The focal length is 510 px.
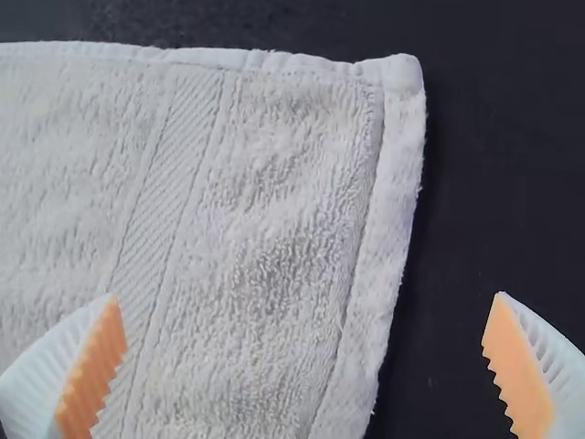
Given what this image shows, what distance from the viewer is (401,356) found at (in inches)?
5.54

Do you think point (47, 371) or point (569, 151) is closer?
point (47, 371)

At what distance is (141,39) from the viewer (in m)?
0.191

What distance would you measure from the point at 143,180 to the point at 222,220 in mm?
34

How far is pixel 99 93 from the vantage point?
18.5cm

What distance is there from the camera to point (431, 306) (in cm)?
14.4

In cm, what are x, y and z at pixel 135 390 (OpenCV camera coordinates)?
(-5.2, 5.1, 14.6)

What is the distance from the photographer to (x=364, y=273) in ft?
0.487

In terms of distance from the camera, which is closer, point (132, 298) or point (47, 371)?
point (47, 371)

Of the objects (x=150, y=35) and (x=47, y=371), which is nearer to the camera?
(x=47, y=371)

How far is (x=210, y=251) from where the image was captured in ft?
0.516

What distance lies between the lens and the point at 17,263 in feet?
0.545

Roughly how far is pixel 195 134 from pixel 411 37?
0.288ft

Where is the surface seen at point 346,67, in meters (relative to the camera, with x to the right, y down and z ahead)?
(0.017, -0.058, 0.171)

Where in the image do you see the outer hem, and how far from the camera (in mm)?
(393,230), 150 mm

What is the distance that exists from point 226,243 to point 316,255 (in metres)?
0.029

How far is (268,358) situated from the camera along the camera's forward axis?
0.145 meters

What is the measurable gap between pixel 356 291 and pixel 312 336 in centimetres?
1.8
